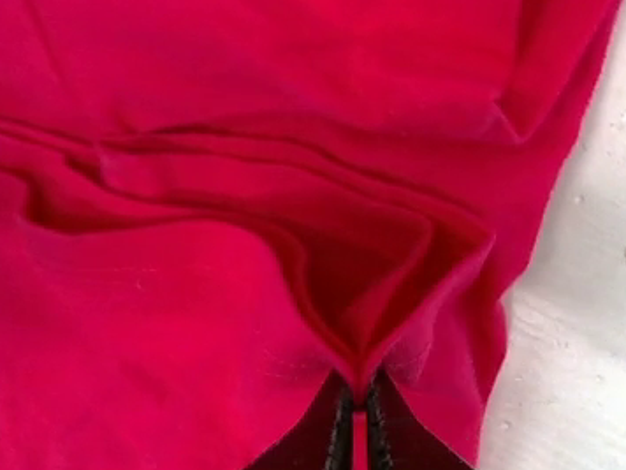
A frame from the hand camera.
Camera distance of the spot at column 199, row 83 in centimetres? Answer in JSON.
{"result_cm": 16.0}
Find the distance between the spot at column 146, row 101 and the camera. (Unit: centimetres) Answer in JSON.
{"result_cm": 16.7}
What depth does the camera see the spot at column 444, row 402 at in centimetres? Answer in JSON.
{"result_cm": 17.6}
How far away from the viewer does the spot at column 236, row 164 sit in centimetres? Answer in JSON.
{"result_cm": 17.1}
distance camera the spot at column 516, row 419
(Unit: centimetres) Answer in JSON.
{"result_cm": 18.9}
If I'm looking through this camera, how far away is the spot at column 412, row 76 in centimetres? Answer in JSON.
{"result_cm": 14.3}
